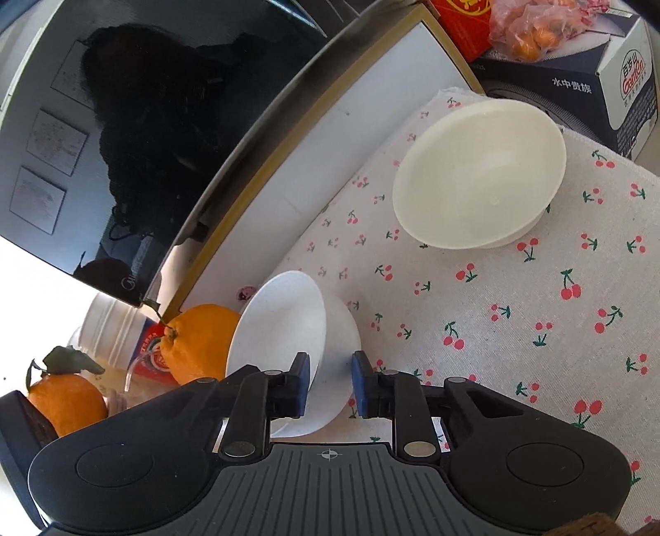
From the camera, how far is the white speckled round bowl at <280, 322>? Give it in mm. about 203 mm
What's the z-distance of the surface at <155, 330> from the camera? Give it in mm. about 337 mm
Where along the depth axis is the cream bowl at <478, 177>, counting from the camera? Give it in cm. about 19 cm
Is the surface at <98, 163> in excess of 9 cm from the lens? yes
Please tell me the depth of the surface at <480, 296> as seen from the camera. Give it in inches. about 7 in
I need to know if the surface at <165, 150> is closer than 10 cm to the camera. no
